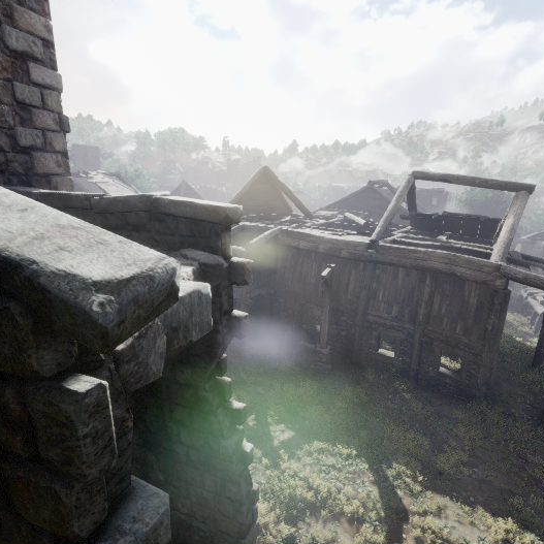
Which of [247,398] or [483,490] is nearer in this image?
[483,490]

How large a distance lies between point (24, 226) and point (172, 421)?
5.16 m

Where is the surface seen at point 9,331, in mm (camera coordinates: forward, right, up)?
(1291, -1066, -246)

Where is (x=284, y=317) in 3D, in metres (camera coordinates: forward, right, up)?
(17.02, 0.61, -2.40)

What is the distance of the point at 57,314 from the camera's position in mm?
1199

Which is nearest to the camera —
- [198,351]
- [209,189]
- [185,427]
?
[198,351]

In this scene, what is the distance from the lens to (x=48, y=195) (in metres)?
5.51

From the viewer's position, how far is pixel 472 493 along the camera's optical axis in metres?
8.72

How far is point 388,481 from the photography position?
8912mm

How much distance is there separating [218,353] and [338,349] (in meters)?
11.6

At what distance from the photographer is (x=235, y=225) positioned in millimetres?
18114

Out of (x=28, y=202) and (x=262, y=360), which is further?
(x=262, y=360)

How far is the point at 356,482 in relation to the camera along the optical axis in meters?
8.79

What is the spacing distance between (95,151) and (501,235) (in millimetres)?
53097

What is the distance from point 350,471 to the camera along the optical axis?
9.15m

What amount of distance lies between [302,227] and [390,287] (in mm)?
6241

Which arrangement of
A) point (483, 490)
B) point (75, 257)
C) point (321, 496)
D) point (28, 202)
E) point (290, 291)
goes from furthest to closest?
point (290, 291) > point (483, 490) > point (321, 496) > point (28, 202) > point (75, 257)

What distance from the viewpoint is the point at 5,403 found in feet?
4.70

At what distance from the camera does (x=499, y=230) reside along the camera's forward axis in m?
18.0

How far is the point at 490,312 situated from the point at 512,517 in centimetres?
645

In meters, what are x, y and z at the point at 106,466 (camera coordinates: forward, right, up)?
(1.44, -0.76, -0.89)

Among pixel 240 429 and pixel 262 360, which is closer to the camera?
pixel 240 429

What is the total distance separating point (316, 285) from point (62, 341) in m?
14.8
